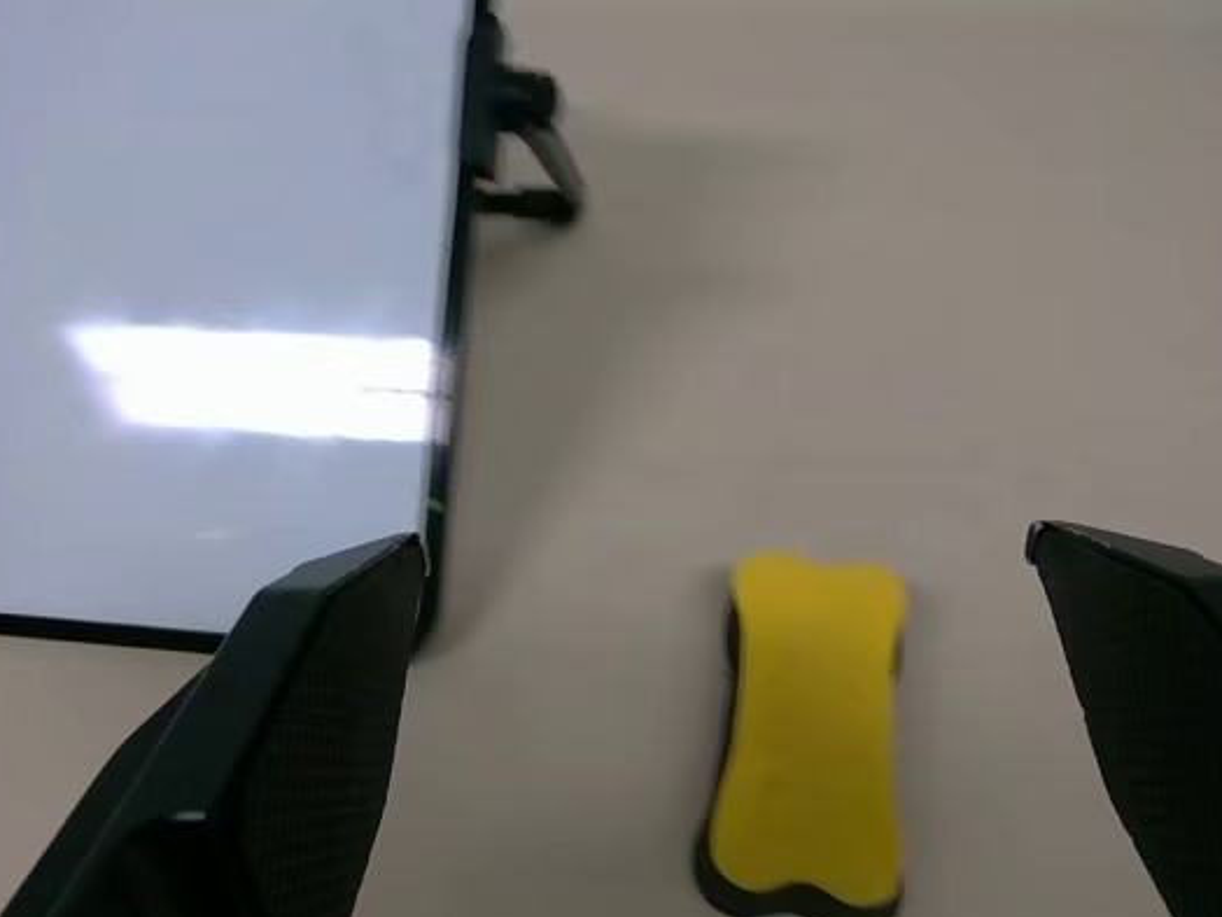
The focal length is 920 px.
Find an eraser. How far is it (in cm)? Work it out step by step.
Location: (808, 731)
Edge pixels: (793, 916), (839, 564)
Span in pixels = √((839 − 793)² + (916 − 564)²) = 355 px
Real span ≈ 7.2 cm
Depth = focal length × real span / span in pixels = 920 × 7.2 / 355 = 18.7 cm
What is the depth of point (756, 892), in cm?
16.3
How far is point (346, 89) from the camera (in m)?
0.21
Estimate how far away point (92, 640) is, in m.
0.20
